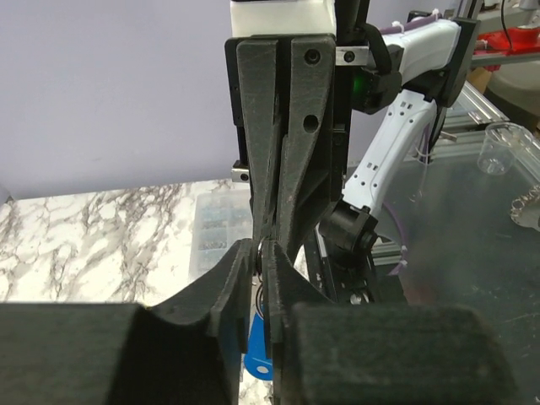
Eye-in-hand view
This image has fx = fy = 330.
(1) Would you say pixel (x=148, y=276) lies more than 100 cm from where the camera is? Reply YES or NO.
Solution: NO
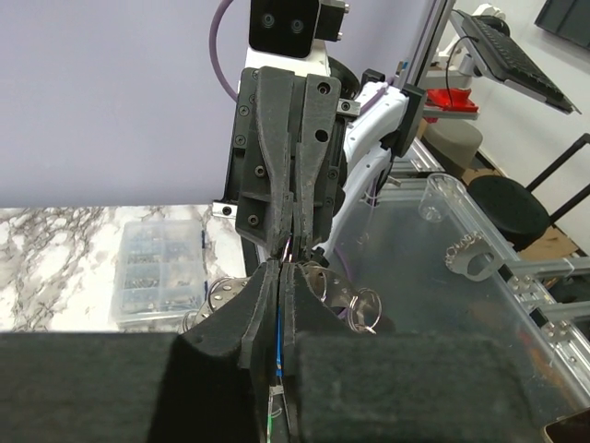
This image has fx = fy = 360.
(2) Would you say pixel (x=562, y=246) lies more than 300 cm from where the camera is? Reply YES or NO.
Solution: NO
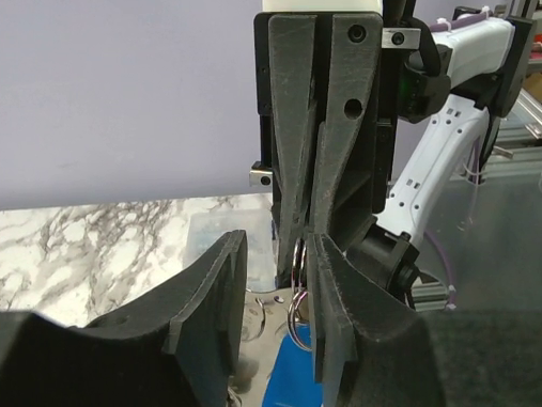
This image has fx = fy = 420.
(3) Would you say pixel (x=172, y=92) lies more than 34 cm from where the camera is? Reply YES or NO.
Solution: YES
